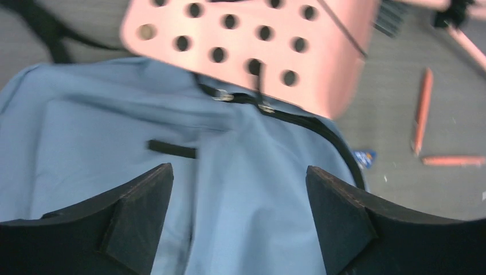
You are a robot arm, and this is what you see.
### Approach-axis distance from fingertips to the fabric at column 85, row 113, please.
8.2cm

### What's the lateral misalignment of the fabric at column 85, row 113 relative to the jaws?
14.2cm left

